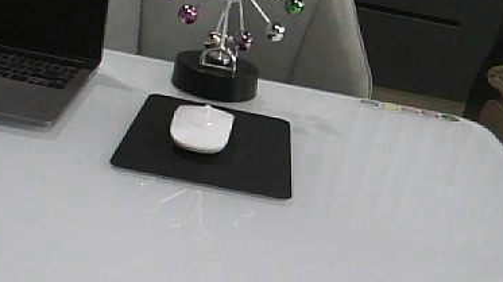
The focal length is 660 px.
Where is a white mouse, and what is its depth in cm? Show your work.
Pixel: (200, 127)
Endpoints: (173, 120), (227, 136)
Size in pixels = √((227 - 173)² + (136 - 120)²) = 56 px
Physical size ≈ 5.5 cm
Depth = focal length × physical size / size in pixels = 660 × 5.5 / 56 = 64.8 cm
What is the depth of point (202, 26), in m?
1.04
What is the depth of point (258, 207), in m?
0.56
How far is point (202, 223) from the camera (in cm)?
51.9
